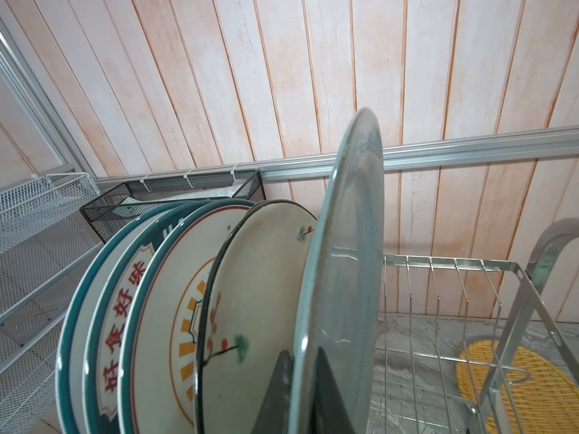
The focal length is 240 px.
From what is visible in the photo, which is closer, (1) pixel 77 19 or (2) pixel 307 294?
(2) pixel 307 294

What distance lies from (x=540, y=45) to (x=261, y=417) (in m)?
0.509

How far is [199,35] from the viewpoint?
0.432m

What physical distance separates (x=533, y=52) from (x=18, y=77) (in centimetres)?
89.2

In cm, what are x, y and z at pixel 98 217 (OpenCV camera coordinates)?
(-37.1, 0.2, 49.5)

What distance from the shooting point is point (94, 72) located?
50.5 centimetres

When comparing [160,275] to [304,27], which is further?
[304,27]

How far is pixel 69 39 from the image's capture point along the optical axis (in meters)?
0.485

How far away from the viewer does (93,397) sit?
117mm

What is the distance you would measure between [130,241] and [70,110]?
59.7 centimetres

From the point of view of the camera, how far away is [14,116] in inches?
20.51

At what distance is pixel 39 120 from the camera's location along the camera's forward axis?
548 mm

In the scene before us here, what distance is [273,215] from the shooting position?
17.1 centimetres

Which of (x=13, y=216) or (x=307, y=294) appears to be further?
(x=13, y=216)

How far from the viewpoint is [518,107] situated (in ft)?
1.169

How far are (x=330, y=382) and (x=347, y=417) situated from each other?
0.46 inches

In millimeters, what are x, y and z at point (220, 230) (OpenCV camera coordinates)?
(-51, 10, 184)

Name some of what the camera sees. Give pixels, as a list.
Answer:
- grey-blue plate [343, 263]
